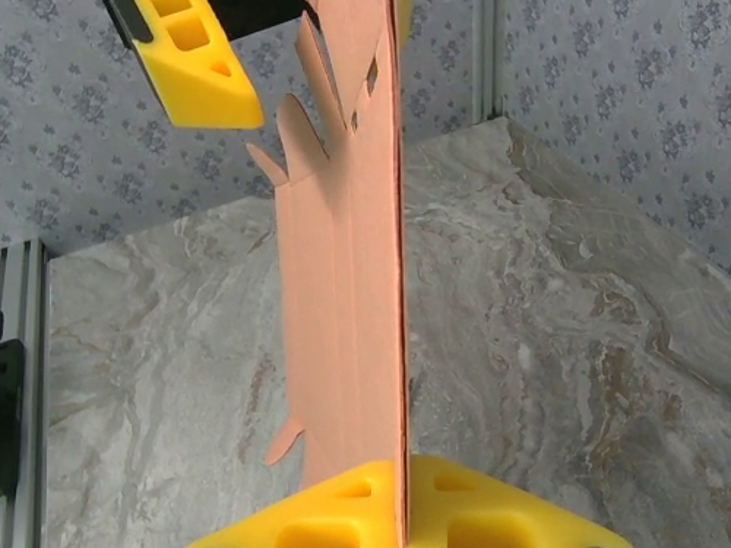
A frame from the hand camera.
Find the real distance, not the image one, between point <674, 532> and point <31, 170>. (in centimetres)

Around 82.7 centimetres.

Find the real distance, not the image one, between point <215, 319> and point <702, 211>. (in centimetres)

Around 56.9 centimetres.

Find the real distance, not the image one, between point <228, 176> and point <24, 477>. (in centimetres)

Around 49.1 centimetres.

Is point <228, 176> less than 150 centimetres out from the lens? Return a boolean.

True

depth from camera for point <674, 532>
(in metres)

Around 0.415 metres.

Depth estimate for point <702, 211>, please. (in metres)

Around 0.630 metres.

